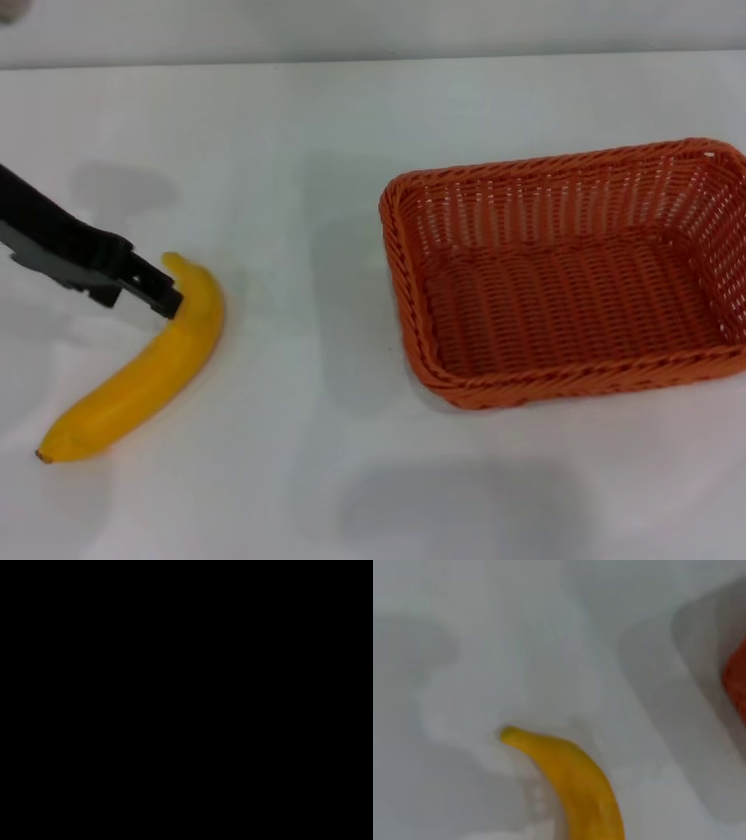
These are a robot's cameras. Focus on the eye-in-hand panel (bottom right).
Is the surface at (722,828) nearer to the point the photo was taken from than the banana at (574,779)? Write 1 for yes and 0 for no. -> 0
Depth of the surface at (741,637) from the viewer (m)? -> 0.291 m
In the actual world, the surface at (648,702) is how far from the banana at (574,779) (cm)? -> 8.5 cm
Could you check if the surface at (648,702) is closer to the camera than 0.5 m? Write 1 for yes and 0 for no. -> 1
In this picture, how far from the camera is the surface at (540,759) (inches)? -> 10.0 in
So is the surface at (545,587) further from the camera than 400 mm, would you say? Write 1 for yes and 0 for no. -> 0
